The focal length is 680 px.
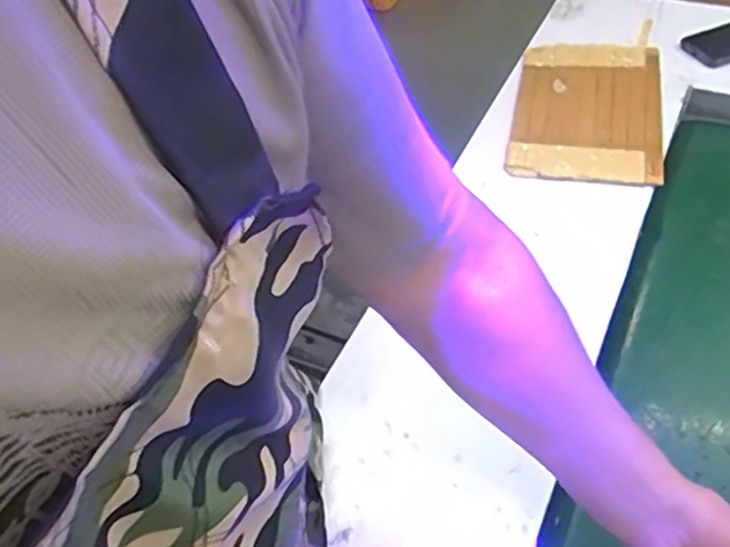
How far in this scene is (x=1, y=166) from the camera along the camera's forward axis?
0.530 feet

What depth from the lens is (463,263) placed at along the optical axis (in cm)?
38.6

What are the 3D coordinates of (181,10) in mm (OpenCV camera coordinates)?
(-48, -71, 190)

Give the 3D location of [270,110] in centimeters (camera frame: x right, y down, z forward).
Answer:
(-3.0, -5.4, 22.9)

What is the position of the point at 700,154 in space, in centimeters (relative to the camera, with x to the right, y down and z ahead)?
(49.8, -17.5, 96.1)

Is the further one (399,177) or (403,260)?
(403,260)

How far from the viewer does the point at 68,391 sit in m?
0.185

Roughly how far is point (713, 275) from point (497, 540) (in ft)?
1.406

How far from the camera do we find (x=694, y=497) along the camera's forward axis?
1.520ft

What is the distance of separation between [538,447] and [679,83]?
74.7cm

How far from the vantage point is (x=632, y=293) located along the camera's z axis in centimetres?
77.2

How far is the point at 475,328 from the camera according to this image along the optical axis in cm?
40.3

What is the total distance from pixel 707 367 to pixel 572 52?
557mm

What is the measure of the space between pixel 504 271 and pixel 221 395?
217 millimetres

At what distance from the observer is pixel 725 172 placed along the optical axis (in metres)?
0.912

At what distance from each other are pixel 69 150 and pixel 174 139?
29 mm

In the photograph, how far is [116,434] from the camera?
199 millimetres

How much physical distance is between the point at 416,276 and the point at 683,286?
53.9 cm

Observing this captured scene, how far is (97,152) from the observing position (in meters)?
0.182
